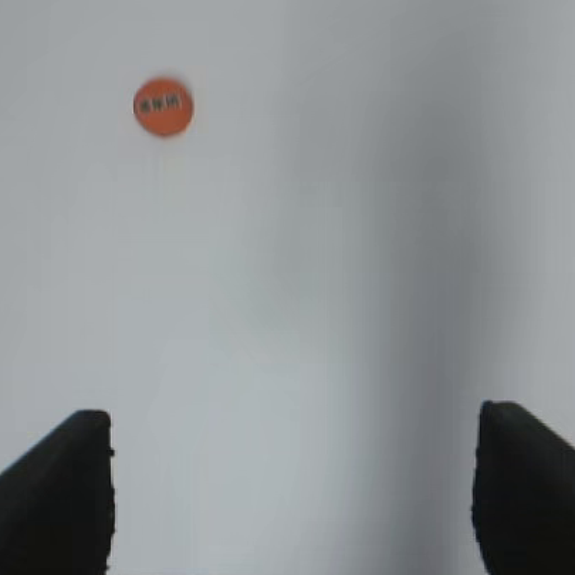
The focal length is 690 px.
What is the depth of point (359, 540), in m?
0.40
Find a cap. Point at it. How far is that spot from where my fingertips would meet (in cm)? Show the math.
Where the fingertips would meet: pixel (296, 460), depth ≈ 12.1 cm
Cap: pixel (165, 107), depth ≈ 38.5 cm
Ahead = object depth - fingertip depth = 38.5 - 12.1 = 26.4 cm
Right of the fingertips ≈ -7.5 cm
Down from the fingertips ≈ -14.0 cm
Distance = √(ahead² + right² + down²) = √(26.4² + (-7.5)² + (-14.0)²) = 30.8 cm
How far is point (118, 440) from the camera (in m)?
0.40
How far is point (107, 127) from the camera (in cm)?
39.4
